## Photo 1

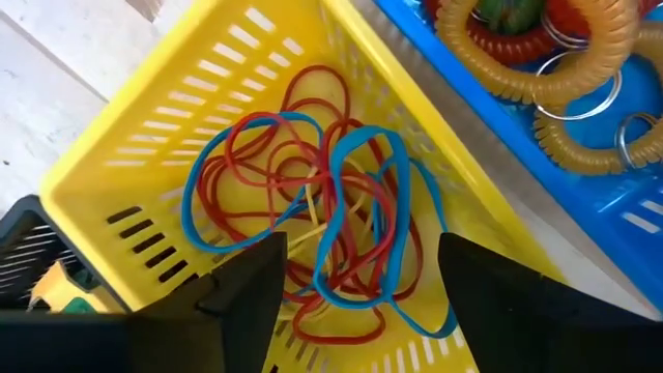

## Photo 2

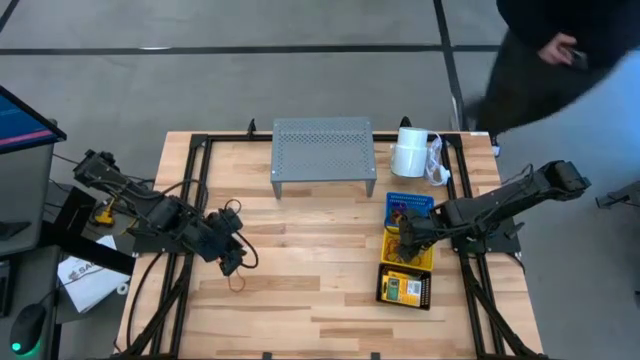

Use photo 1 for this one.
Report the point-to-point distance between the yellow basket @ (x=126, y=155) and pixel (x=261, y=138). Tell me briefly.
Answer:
I'd say 5.1 centimetres.
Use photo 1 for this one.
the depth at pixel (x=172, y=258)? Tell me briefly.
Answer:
It's 13.1 centimetres away.
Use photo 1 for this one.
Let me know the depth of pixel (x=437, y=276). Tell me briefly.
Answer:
14.4 centimetres.
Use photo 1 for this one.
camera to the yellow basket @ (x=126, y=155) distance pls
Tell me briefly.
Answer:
11.7 centimetres.
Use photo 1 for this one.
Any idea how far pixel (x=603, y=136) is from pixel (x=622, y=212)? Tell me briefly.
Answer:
About 2.9 centimetres.
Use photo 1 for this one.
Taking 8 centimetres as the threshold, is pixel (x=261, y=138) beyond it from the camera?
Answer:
Yes
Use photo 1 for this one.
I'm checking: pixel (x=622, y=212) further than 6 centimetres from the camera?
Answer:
Yes
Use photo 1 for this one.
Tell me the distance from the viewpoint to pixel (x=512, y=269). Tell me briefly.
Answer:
7.6 centimetres.
